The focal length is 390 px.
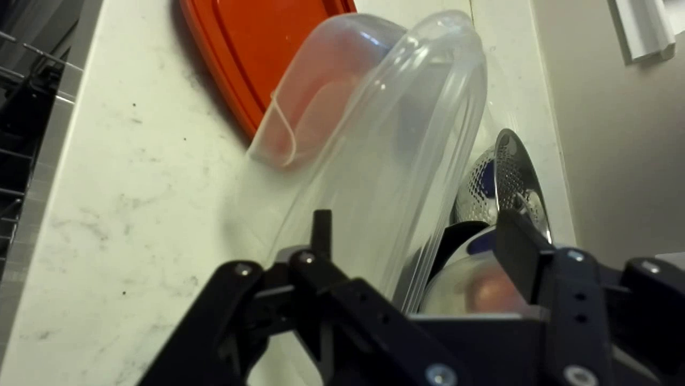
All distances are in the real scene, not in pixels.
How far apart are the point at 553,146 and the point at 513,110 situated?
0.102 meters

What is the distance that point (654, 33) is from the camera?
2.026 ft

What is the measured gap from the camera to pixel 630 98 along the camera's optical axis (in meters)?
0.635

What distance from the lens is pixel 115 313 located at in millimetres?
183

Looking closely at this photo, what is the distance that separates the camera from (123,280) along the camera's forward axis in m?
0.189

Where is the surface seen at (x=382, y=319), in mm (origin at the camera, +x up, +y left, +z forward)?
(-28, -8, 88)

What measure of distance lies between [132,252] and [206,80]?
120 millimetres

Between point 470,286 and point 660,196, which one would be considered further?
point 660,196

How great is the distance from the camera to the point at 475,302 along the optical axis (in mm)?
272

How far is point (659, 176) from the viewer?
583mm

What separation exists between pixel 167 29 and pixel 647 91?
0.699 m

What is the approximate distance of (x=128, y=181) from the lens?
0.201 meters

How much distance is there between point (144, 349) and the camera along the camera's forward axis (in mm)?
190

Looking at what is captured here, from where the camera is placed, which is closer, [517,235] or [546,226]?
[517,235]

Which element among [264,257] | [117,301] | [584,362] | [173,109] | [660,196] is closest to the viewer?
[584,362]

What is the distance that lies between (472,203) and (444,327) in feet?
1.329

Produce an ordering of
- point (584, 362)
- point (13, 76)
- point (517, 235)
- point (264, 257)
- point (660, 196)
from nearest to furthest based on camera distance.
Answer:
point (584, 362), point (517, 235), point (264, 257), point (13, 76), point (660, 196)

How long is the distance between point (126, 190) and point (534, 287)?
0.191 metres

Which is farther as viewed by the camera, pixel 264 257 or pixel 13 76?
pixel 13 76

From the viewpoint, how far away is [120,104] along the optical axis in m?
0.206

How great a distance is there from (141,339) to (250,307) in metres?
0.117

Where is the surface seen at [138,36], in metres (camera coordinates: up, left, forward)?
(0.089, 0.117, 0.223)

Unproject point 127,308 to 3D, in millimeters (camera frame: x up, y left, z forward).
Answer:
(-55, 104, 188)
